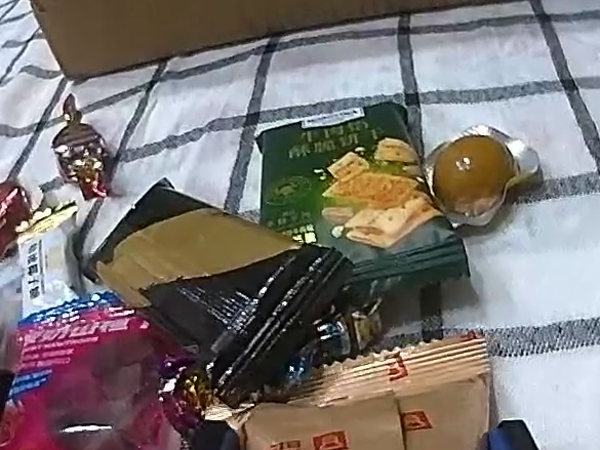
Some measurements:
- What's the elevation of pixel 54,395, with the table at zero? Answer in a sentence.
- Pixel 54,395 is 2.4 cm above the table.
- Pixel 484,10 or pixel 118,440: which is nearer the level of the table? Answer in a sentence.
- The one that's lower is pixel 484,10.
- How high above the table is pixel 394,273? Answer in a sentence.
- Relative to the table, the height of pixel 394,273 is 2.0 cm.
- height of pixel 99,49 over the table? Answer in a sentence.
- Measured up from the table, pixel 99,49 is at 1.7 cm.
